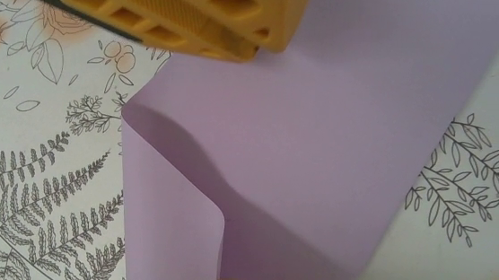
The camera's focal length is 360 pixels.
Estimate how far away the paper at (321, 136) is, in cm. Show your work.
Physical size ~ 10.9 cm
Opposite edges: (122, 130), (440, 140)
Apparent size = sqrt((440 - 122)**2 + (140 - 130)**2) = 318 px
Depth = focal length * physical size / apparent size = 360 * 10.9 / 318 = 12.3 cm
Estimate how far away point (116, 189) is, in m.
0.133
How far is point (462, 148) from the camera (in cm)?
10.4
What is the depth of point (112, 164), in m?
0.136
